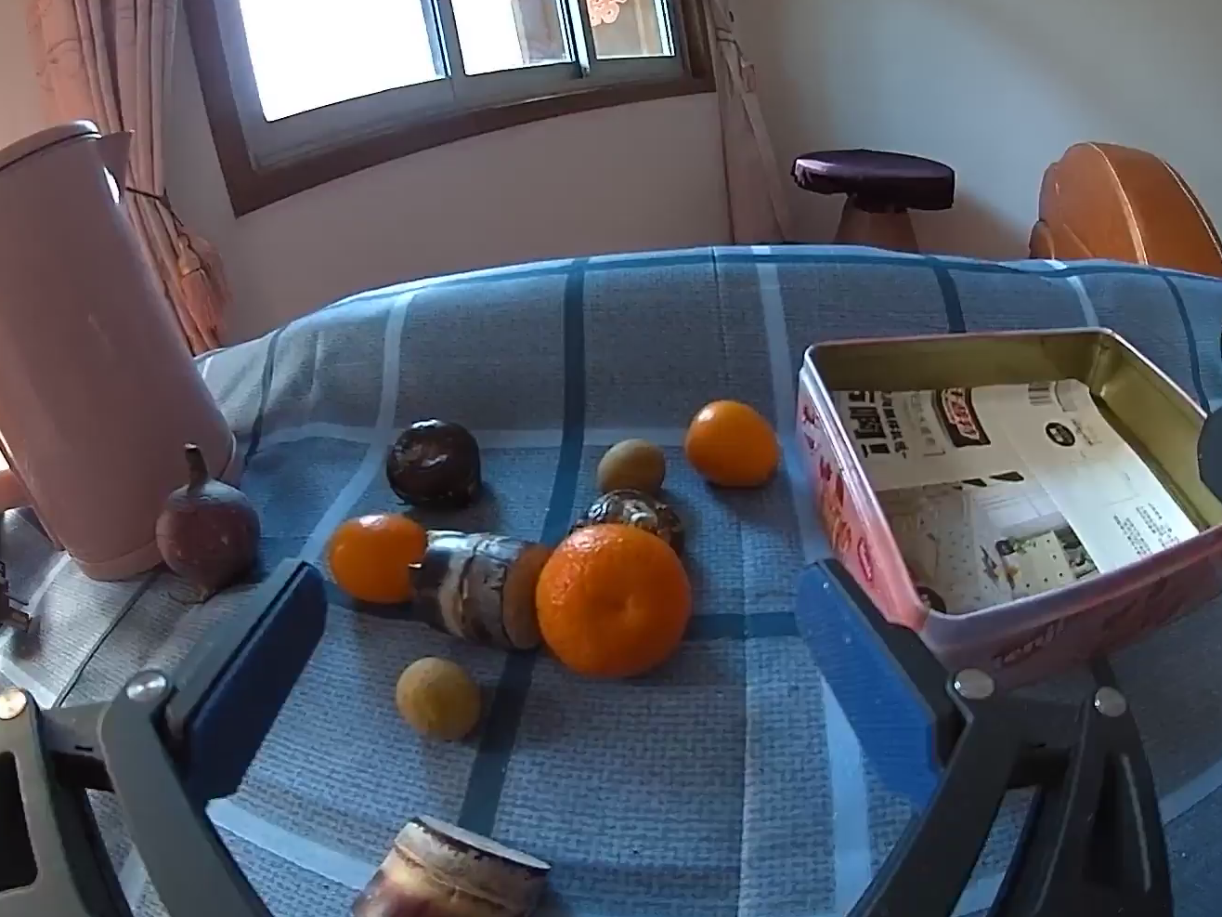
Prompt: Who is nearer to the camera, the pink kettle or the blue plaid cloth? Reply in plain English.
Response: The blue plaid cloth, it seems.

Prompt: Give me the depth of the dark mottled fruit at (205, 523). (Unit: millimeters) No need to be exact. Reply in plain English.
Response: It's 208 millimetres away.

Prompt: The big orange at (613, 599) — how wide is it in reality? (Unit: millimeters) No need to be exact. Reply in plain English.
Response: About 46 millimetres across.

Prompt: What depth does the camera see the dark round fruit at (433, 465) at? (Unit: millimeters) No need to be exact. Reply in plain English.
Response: Roughly 246 millimetres.

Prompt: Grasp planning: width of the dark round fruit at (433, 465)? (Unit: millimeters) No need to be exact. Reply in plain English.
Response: 43 millimetres or so.

